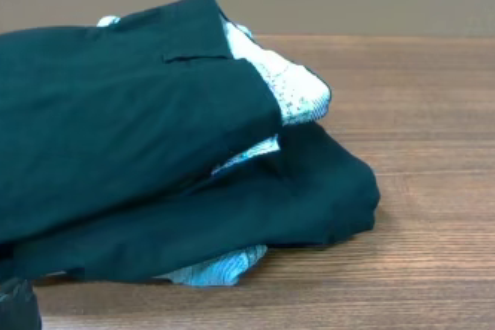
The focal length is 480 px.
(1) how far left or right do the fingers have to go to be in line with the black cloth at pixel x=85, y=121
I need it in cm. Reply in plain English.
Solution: 10.5 cm to the left or so.
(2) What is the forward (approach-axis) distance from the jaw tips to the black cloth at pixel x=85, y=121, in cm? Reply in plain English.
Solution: The black cloth at pixel x=85, y=121 is 17.0 cm ahead.
